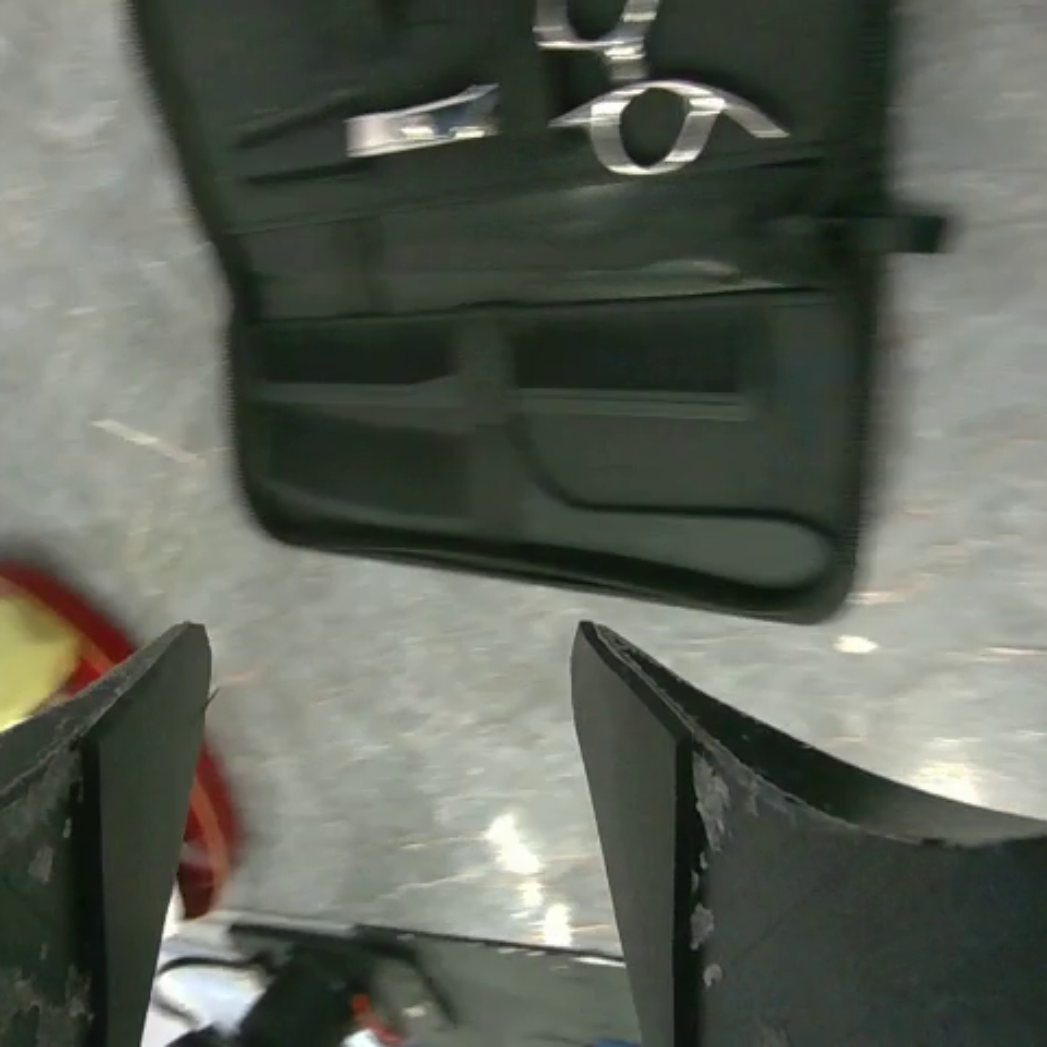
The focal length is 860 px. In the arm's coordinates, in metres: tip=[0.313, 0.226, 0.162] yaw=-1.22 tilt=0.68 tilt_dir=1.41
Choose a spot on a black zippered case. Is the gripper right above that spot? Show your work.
Black zippered case: at (533, 360)
Where the gripper would land: (658, 399)
Error right in the picture ≈ -0.041 m
Error up in the picture ≈ 0.002 m
Picture right, in the arm's axes = (cos(yaw), sin(yaw)) = (cos(-1.22), sin(-1.22)) = (0.344, -0.939)
Picture up, in the arm's axes = (-sin(yaw), cos(yaw)) = (0.939, 0.344)
Move = error right × picture right + error up × picture up = -0.041 × (0.344, -0.939) + 0.002 × (0.939, 0.344) = (-0.012, 0.039) m
Goal = tip + move = (0.313, 0.226) + (-0.012, 0.039) = (0.301, 0.265) m
Length of the move = √((-0.012)² + 0.039²) = 0.041 m
Lined up (within 0.02 m)? 0.041 ≥ 0.02, so no
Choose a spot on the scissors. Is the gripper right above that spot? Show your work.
Scissors: at (620, 44)
Where the gripper would land: (658, 399)
Error right in the picture ≈ -0.023 m
Error up in the picture ≈ 0.087 m
Picture right, in the arm's axes = (cos(yaw), sin(yaw)) = (cos(-1.22), sin(-1.22)) = (0.344, -0.939)
Picture up, in the arm's axes = (-sin(yaw), cos(yaw)) = (0.939, 0.344)
Move = error right × picture right + error up × picture up = -0.023 × (0.344, -0.939) + 0.087 × (0.939, 0.344) = (0.074, 0.052) m
Goal = tip + move = (0.313, 0.226) + (0.074, 0.052) = (0.387, 0.278) m
Length of the move = √(0.074² + 0.052²) = 0.090 m
Lined up (within 0.02 m)? 0.090 ≥ 0.02, so no
